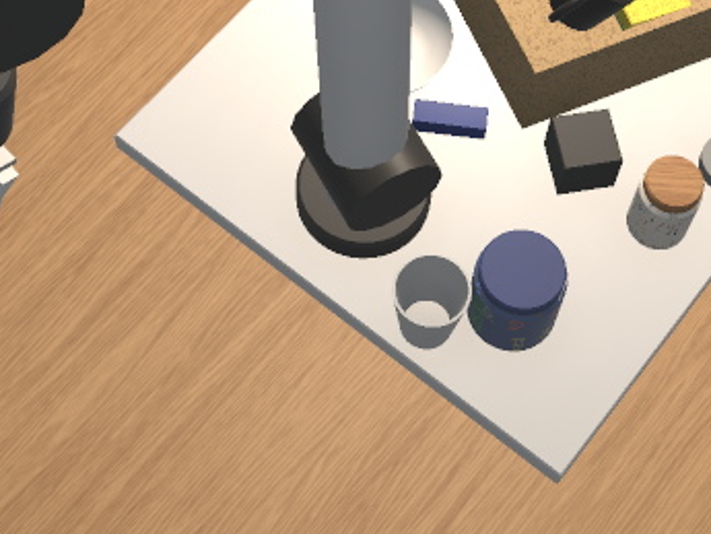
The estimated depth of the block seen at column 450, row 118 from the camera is 167 centimeters.
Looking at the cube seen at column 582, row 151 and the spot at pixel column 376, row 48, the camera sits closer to the spot at pixel column 376, row 48.
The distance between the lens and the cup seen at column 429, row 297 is 161 centimeters.
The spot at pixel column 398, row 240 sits 161 centimeters from the camera.
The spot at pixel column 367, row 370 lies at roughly 252 centimeters from the camera.
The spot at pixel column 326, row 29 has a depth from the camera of 129 centimeters.
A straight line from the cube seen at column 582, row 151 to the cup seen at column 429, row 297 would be 21 centimeters long.
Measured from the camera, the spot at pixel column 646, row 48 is 164 centimeters away.
